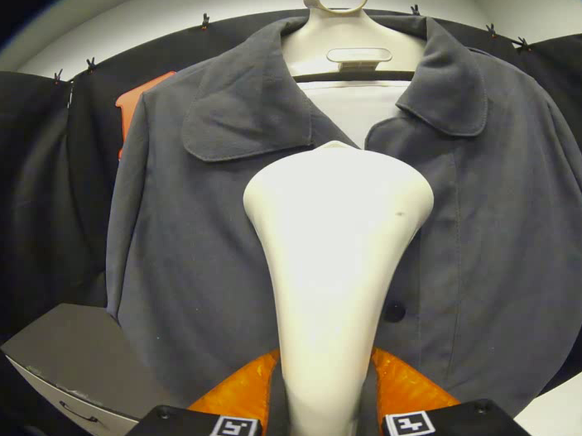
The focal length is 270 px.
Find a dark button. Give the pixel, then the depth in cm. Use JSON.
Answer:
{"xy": [394, 312], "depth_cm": 15.5}

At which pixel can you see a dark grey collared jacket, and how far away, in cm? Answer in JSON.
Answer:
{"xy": [497, 244], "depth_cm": 14.9}

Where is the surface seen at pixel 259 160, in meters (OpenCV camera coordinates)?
(-0.021, -0.042, 0.166)

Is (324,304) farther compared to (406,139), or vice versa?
(406,139)

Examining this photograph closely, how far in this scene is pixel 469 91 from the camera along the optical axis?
14.7cm

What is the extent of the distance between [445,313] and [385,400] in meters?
0.106

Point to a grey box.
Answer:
[75, 352]

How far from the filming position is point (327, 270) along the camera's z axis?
10.5 centimetres

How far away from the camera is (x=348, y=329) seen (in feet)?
0.320

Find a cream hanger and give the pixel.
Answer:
(348, 37)

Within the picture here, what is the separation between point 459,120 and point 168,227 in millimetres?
227

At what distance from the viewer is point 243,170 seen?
0.549 feet

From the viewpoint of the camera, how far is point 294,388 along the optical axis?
91mm

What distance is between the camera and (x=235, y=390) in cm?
8.8

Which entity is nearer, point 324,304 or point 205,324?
point 324,304

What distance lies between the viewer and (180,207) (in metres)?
0.177

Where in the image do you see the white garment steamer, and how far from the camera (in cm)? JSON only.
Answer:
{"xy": [334, 261], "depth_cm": 10.5}

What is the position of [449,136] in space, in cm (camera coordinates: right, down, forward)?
(10.8, -6.8, 15.4)

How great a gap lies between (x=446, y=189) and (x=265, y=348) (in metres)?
0.179

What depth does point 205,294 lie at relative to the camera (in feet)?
0.565

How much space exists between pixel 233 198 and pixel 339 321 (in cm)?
10.8
